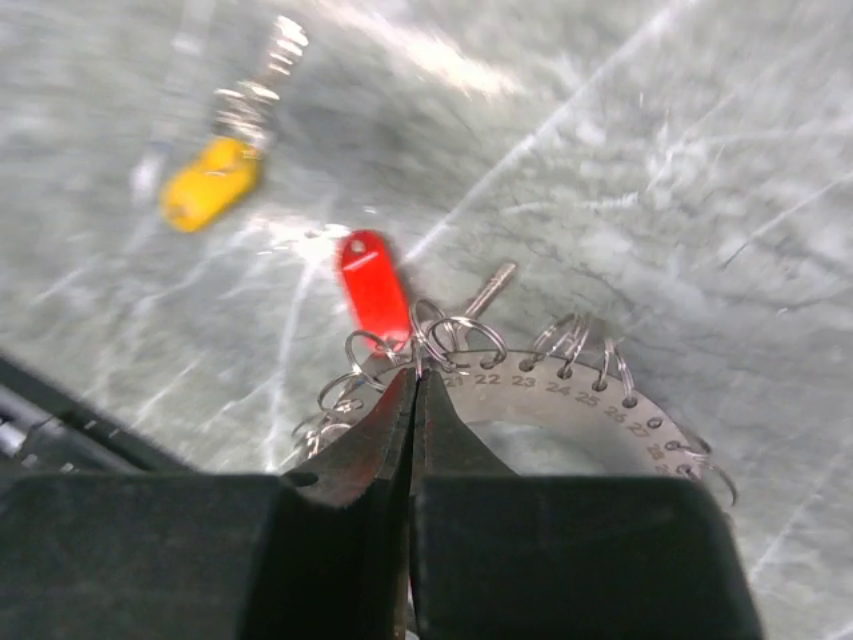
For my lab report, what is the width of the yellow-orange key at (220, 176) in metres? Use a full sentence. The width of the yellow-orange key at (220, 176) is 0.021 meters.
